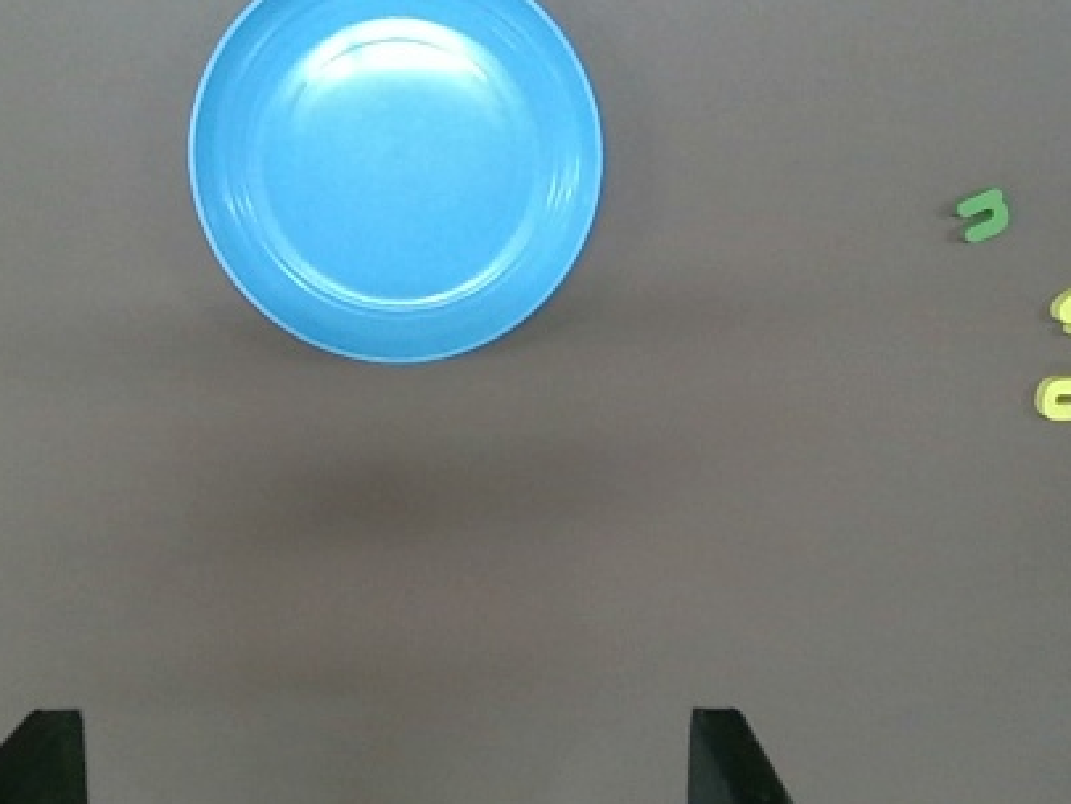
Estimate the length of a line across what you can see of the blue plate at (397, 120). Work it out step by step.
Physical size: about 19.6 cm
Edges: (191, 154), (601, 154)
Size in the image = 601 - 191 = 410 px
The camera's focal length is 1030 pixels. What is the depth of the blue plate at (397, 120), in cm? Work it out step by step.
Distance = focal length * physical size / size in the image = 1030 * 19.6 / 410 = 49.2 cm
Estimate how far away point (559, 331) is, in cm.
53.7
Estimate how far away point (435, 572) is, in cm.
56.6
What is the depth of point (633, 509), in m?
0.561
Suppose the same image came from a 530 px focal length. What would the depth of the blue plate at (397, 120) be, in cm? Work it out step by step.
Distance = focal length * physical size / size in the image = 530 * 19.6 / 410 = 25.3 cm
